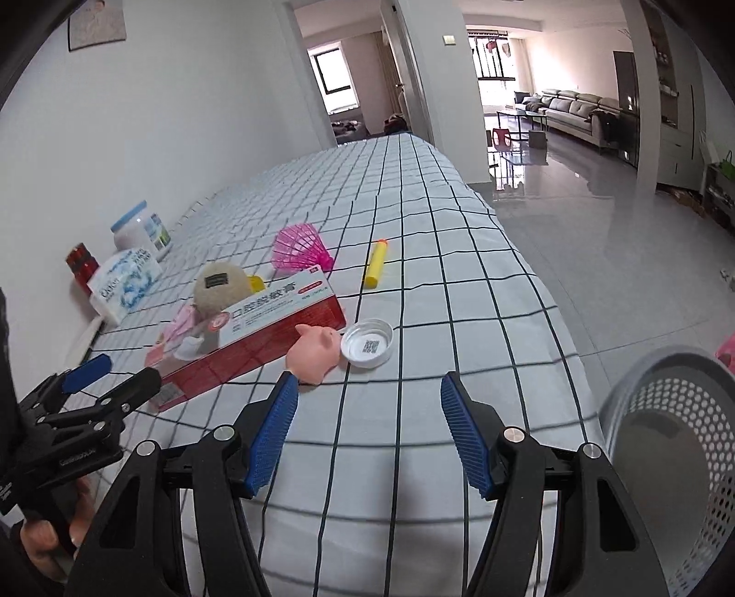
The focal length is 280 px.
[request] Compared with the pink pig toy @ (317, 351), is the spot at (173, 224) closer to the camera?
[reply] nope
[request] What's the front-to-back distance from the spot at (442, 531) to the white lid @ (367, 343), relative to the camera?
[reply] 10.7 cm
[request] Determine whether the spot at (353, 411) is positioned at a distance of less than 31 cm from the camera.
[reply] yep
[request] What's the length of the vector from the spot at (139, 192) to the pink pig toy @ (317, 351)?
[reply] 92.1 cm
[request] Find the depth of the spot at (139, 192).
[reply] 62.2 cm
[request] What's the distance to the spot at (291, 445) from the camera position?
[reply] 17.0 cm
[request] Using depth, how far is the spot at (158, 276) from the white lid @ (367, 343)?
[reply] 53.6 cm
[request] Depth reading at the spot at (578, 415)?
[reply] 13.1 cm
